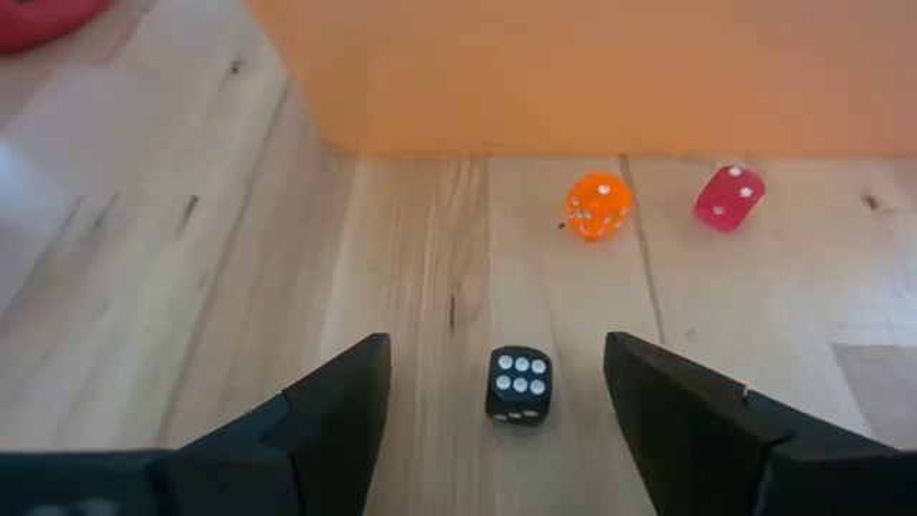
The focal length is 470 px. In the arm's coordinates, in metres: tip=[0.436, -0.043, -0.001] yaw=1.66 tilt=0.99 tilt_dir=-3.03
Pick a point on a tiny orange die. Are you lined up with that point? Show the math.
Tiny orange die: at (598, 205)
Where the gripper would land, going straight down: (504, 344)
Error right in the image ≈ 0.028 m
Error up in the image ≈ 0.040 m
Image right, in the arm's axes = (cos(yaw), sin(yaw)) = (cos(1.66), sin(1.66)) = (-0.089, 0.996)
Image up, in the arm's axes = (-sin(yaw), cos(yaw)) = (-0.996, -0.089)
Move = error right × image right + error up × image up = 0.028 × (-0.089, 0.996) + 0.040 × (-0.996, -0.089) = (-0.042, 0.024) m
Goal = tip + move = (0.436, -0.043) + (-0.042, 0.024) = (0.394, -0.019) m
Length of the move = √((-0.042)² + 0.024²) = 0.048 m
Lined up (within 0.02 m)? 0.048 ≥ 0.02, so no
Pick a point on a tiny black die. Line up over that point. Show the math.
Tiny black die: at (517, 384)
Where the gripper would land, going straight down: (504, 344)
Error right in the image ≈ 0.002 m
Error up in the image ≈ -0.010 m
Image right, in the arm's axes = (cos(yaw), sin(yaw)) = (cos(1.66), sin(1.66)) = (-0.089, 0.996)
Image up, in the arm's axes = (-sin(yaw), cos(yaw)) = (-0.996, -0.089)
Move = error right × image right + error up × image up = 0.002 × (-0.089, 0.996) + (-0.010) × (-0.996, -0.089) = (0.010, 0.003) m
Goal = tip + move = (0.436, -0.043) + (0.010, 0.003) = (0.446, -0.040) m
Length of the move = √(0.010² + 0.003²) = 0.010 m
Lined up before the move (within 0.02 m)? 0.010 < 0.02, so yes
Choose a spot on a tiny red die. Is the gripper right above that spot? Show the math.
Tiny red die: at (728, 197)
Where the gripper would land, going straight down: (504, 344)
Error right in the image ≈ 0.066 m
Error up in the image ≈ 0.044 m
Image right, in the arm's axes = (cos(yaw), sin(yaw)) = (cos(1.66), sin(1.66)) = (-0.089, 0.996)
Image up, in the arm's axes = (-sin(yaw), cos(yaw)) = (-0.996, -0.089)
Move = error right × image right + error up × image up = 0.066 × (-0.089, 0.996) + 0.044 × (-0.996, -0.089) = (-0.050, 0.062) m
Goal = tip + move = (0.436, -0.043) + (-0.050, 0.062) = (0.386, 0.019) m
Length of the move = √((-0.050)² + 0.062²) = 0.080 m
Lined up (within 0.02 m)? 0.080 ≥ 0.02, so no
